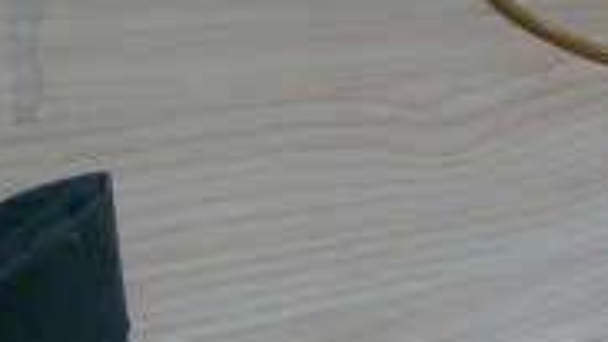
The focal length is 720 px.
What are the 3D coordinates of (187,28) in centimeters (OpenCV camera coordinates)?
(-4.1, -5.2, 27.1)

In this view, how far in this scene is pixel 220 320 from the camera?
0.548 feet

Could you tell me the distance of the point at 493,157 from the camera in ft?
0.710

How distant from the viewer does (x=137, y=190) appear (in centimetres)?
20.1

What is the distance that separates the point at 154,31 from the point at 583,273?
0.172 metres

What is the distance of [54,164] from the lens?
0.209 meters

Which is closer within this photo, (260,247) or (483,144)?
(260,247)

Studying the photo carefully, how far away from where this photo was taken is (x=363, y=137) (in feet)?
0.730

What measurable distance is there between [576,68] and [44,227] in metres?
0.228

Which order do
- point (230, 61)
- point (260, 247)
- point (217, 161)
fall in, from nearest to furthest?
point (260, 247) → point (217, 161) → point (230, 61)

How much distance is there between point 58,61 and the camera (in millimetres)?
251

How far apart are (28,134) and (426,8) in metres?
0.160

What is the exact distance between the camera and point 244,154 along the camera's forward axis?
215 millimetres

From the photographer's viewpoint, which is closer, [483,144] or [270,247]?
[270,247]

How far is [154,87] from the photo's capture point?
240 mm

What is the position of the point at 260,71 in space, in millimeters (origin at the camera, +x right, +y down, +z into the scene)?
(-14, -34, 251)

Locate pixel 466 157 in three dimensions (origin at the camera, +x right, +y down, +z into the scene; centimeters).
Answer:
(5.0, -0.4, 21.6)

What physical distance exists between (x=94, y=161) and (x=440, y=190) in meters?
0.097

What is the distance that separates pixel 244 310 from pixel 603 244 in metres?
0.098

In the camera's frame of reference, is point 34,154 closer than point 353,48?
Yes

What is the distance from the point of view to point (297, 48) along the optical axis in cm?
26.4

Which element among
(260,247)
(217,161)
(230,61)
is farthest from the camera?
(230,61)
